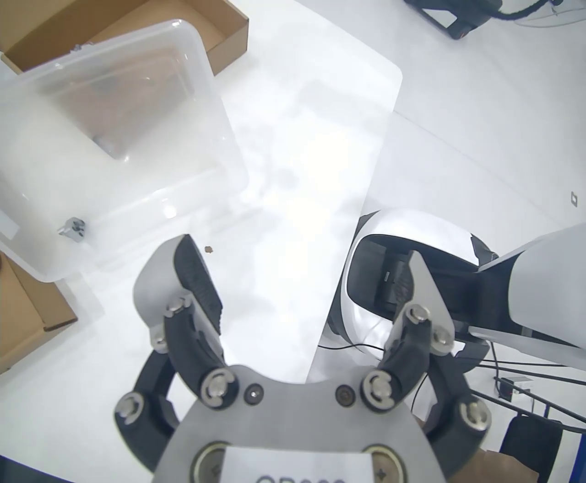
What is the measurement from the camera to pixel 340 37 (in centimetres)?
48.3

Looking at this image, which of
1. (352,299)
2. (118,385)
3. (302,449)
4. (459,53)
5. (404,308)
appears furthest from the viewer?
(459,53)

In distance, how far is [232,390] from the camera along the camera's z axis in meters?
0.060

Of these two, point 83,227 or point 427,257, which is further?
point 427,257

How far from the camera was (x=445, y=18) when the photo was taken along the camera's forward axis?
1361 millimetres

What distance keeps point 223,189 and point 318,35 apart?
16.63 inches

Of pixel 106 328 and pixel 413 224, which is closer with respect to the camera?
pixel 106 328

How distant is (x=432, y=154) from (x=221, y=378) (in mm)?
1592

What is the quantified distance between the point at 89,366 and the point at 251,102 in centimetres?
52.6

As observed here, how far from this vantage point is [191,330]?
0.259ft

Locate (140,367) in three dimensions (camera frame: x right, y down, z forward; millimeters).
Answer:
(-231, 193, 324)

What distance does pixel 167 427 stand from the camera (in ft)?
0.217

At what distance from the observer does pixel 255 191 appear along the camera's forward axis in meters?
0.404

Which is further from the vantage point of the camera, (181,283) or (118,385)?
(118,385)

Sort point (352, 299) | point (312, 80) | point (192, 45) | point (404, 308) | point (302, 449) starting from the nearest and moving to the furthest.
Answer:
point (302, 449)
point (404, 308)
point (192, 45)
point (312, 80)
point (352, 299)

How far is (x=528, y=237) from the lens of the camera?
1369 millimetres

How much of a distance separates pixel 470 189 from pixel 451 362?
5.460 ft

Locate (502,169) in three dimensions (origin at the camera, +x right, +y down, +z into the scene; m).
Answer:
(1.427, -0.497, 1.375)

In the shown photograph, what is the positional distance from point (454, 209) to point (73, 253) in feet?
5.354

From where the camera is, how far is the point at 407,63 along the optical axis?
1310 mm

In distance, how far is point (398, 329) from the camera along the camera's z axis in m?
0.084

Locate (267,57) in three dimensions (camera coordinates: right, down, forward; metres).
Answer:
(-0.047, -0.382, 0.434)

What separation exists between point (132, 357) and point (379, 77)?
29.47 inches
